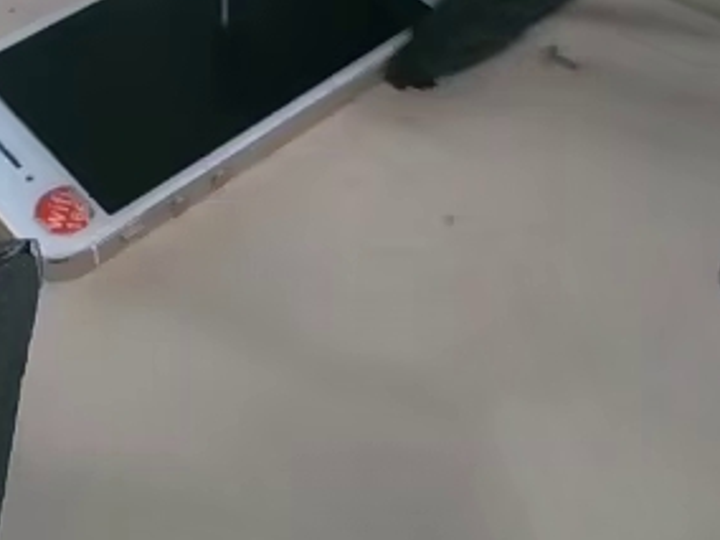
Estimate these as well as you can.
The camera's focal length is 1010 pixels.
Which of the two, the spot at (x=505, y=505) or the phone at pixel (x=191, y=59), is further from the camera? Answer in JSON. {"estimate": "phone at pixel (x=191, y=59)"}
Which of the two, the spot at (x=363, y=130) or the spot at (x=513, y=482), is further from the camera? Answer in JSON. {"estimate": "spot at (x=363, y=130)"}
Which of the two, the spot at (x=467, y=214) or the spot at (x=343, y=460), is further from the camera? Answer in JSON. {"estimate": "spot at (x=467, y=214)"}
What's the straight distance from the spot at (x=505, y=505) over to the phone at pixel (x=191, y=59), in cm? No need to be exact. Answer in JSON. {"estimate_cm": 11}
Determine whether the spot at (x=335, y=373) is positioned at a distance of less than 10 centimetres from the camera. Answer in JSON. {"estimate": false}
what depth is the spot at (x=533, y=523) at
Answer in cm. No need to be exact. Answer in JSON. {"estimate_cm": 16}
